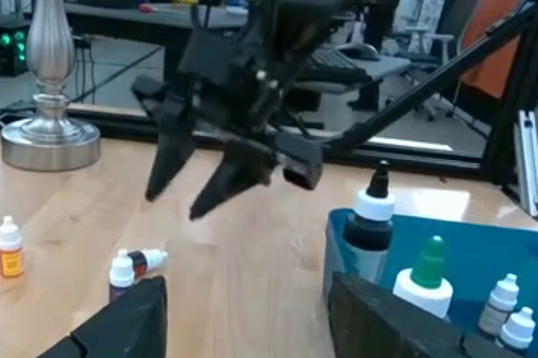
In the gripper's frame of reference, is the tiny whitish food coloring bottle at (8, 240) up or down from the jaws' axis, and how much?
Go 4.1 in down.
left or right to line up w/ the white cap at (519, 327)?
That's right.
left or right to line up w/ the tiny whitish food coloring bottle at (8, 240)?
That's left.
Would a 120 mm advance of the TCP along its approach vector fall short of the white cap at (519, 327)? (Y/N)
Y
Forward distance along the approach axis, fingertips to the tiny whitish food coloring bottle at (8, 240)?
That'd be 10.0 in.
